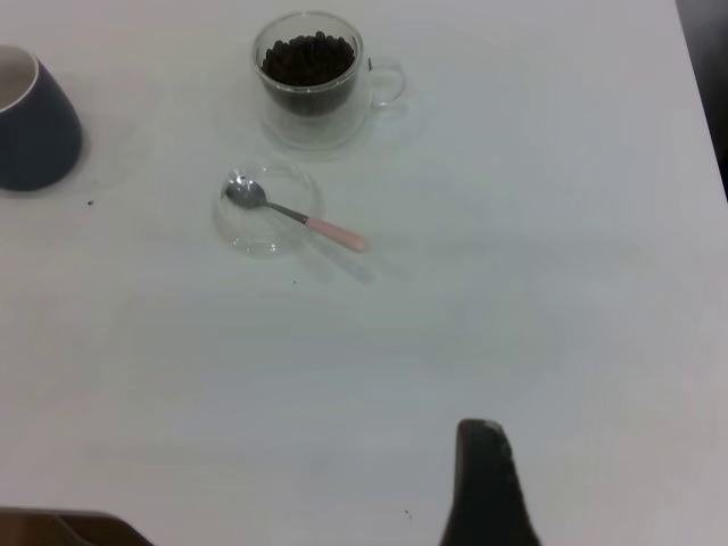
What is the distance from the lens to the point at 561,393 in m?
0.48

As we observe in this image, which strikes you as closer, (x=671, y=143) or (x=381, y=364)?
(x=381, y=364)

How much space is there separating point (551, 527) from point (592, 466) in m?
0.05

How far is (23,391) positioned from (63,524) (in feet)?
0.32

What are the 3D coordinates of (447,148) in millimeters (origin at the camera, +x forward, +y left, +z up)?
(580, -75, 110)

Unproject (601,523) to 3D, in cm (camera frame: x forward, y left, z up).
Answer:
(43.6, -15.2, -15.3)

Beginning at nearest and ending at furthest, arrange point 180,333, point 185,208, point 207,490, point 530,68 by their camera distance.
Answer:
point 207,490
point 180,333
point 185,208
point 530,68

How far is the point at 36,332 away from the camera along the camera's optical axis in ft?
1.67

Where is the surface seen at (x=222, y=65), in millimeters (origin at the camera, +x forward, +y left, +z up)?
(631, 123, 194)

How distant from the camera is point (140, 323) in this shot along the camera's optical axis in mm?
511

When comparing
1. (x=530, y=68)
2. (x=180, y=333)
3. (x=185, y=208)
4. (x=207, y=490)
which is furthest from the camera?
(x=530, y=68)

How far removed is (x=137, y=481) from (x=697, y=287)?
41.7 centimetres

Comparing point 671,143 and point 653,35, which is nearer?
point 671,143

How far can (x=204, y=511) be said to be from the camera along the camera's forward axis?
447mm

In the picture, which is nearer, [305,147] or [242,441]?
[242,441]

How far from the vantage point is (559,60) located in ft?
2.04

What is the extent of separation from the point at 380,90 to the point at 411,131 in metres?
0.05

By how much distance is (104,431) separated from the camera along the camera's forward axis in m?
0.47

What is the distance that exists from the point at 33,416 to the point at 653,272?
455 millimetres

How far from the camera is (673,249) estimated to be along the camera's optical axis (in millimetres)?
527

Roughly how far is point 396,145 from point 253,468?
287mm

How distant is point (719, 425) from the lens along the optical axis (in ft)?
1.52

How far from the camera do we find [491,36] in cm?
63.8
